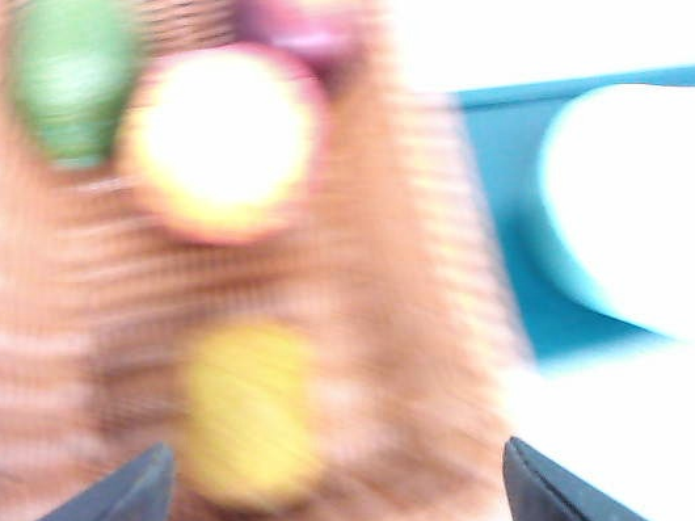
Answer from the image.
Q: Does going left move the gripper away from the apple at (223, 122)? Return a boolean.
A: false
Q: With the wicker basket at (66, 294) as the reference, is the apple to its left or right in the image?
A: right
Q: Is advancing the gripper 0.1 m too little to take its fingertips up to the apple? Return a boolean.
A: true
